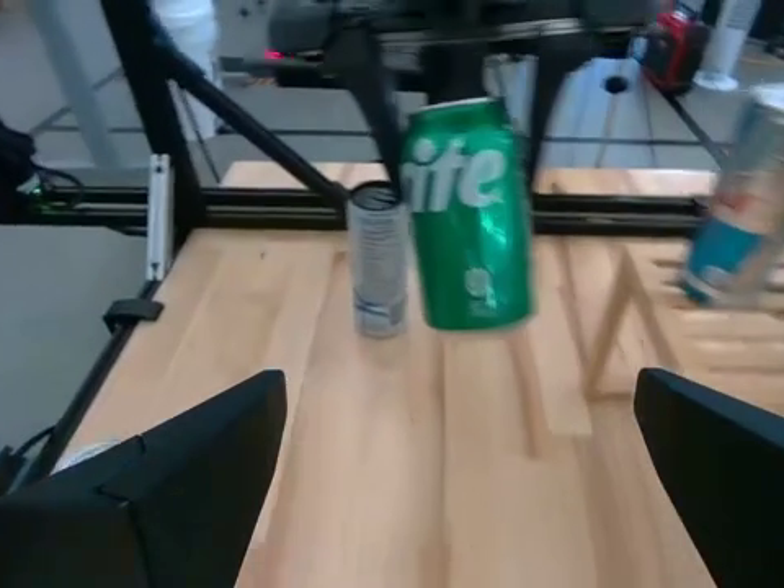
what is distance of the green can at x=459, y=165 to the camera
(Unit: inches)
10.3 inches

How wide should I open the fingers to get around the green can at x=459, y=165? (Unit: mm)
60 millimeters

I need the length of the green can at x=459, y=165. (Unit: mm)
116 millimeters

